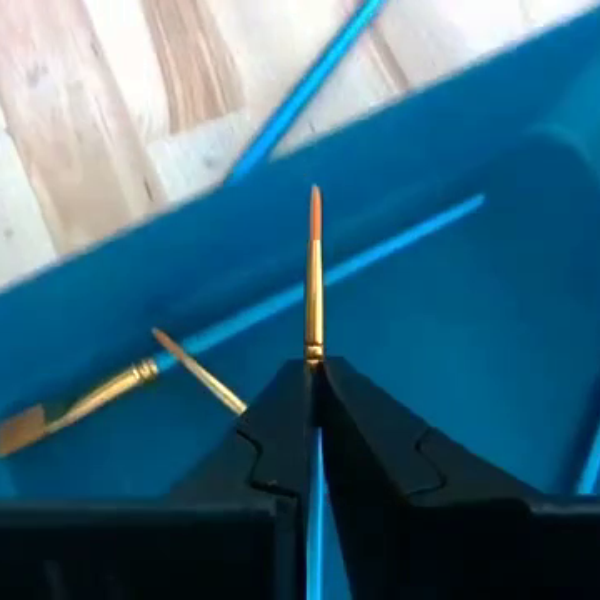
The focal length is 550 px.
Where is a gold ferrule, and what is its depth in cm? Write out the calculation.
Location: (140, 372)
Endpoints: (50, 423), (155, 364)
Size in the image = √((155 − 50)² + (423 − 364)²) = 120 px
Physical size ≈ 3.9 cm
Depth = focal length × physical size ÷ size in the image = 550 × 3.9 ÷ 120 = 17.9 cm
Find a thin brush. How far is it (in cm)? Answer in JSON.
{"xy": [37, 422], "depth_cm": 17.7}
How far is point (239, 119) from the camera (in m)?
0.20
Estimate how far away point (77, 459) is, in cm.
17.7
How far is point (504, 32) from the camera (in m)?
0.21
